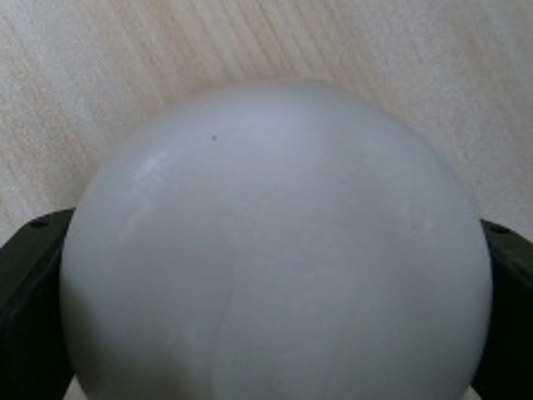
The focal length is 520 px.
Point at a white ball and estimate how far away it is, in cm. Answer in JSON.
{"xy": [277, 260], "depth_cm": 6.5}
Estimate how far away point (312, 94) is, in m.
0.071
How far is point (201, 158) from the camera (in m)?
0.067
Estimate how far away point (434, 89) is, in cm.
10.0
